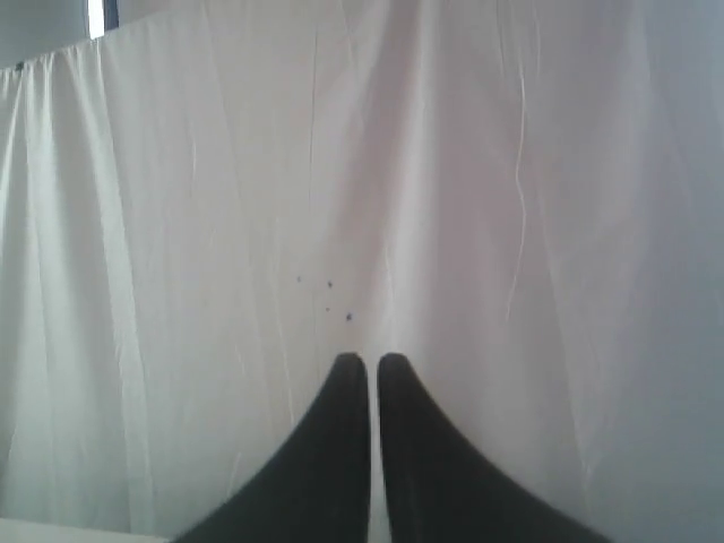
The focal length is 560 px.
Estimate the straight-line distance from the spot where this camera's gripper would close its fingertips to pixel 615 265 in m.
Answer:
0.725

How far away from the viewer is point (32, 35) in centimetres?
145.4

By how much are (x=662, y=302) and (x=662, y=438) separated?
0.584ft

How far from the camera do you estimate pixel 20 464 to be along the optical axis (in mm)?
1234

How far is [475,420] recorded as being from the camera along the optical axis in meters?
0.832

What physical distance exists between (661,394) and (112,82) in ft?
3.639

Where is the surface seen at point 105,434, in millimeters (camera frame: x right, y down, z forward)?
(-516, 379, 1138)

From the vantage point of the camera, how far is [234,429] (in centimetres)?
101.3

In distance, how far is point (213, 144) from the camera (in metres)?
1.036

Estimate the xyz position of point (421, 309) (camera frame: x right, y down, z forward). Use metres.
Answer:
(0.094, 0.096, 0.869)

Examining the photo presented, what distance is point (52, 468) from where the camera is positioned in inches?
47.03

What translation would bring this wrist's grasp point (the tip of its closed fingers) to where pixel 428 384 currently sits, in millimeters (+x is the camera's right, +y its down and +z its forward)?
(102, 177, 743)

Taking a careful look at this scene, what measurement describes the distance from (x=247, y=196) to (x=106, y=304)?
0.396 m

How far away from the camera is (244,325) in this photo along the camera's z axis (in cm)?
100.8

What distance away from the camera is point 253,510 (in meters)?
0.067

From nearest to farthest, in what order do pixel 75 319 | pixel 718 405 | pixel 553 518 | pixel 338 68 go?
1. pixel 553 518
2. pixel 718 405
3. pixel 338 68
4. pixel 75 319

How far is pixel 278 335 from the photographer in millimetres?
980

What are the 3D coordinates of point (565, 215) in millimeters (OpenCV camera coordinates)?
(286, -45, 785)

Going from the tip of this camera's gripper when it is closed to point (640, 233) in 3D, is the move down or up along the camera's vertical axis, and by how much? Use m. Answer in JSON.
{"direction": "up", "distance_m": 0.052}

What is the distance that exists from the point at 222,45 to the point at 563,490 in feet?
3.019

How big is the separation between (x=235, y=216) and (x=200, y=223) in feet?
0.262

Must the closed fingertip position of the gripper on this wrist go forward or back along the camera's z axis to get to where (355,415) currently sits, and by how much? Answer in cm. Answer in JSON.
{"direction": "back", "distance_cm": 2.6}

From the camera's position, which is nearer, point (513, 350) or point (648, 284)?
point (648, 284)

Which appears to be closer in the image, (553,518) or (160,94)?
(553,518)

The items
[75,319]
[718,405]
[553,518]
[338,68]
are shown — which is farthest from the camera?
[75,319]

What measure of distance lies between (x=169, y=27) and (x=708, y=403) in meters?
1.082

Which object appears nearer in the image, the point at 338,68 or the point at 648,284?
the point at 648,284
